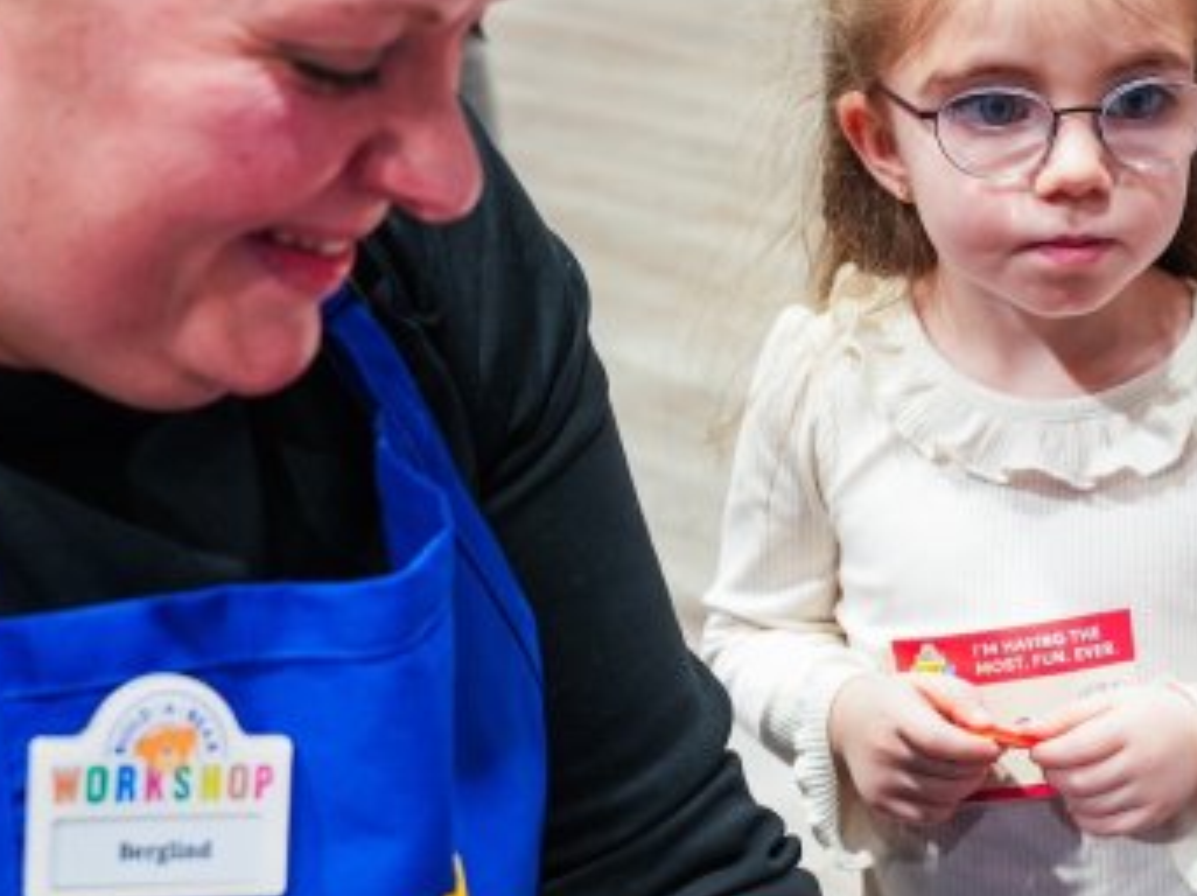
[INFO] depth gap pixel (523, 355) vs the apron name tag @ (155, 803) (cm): 20.9
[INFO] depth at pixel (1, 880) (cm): 114.5
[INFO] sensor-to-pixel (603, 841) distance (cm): 140.3
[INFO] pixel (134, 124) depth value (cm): 112.6
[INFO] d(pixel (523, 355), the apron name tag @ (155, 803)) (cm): 26.0
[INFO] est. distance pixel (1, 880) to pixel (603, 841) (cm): 29.9
